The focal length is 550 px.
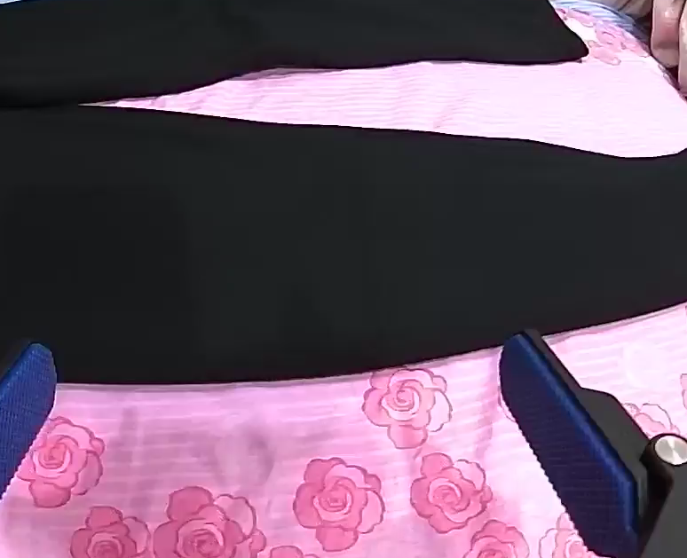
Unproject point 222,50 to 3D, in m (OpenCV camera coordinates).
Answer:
(-0.087, -0.167, 0.372)

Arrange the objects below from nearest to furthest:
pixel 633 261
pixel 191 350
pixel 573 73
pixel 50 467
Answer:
pixel 50 467 → pixel 191 350 → pixel 633 261 → pixel 573 73

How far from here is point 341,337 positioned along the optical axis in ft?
0.855

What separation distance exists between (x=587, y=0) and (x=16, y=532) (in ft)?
2.317

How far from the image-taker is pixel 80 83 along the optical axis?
329 millimetres

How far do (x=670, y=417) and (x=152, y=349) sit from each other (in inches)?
10.44

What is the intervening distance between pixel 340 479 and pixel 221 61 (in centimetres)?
29.5

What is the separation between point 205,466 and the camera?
21.7cm

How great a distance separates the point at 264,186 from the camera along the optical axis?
0.309 m

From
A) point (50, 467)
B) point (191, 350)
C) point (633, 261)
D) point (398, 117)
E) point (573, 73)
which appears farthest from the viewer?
point (573, 73)

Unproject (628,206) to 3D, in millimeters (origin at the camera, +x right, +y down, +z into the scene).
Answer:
(197, -42, 339)

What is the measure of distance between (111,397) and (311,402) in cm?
8.8

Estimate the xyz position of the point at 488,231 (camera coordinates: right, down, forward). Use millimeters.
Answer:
(84, -25, 311)

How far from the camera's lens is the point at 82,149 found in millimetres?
305

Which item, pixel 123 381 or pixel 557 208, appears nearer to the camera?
pixel 123 381

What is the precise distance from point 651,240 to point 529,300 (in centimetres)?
11.5

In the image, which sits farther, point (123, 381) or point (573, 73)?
point (573, 73)

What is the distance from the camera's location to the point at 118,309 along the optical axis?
25.1 cm

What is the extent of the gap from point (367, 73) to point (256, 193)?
0.541 feet

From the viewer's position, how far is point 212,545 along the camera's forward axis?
0.197m

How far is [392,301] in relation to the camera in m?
0.276

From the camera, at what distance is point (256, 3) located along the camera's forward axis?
0.411 meters

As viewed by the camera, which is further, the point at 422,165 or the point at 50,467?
the point at 422,165
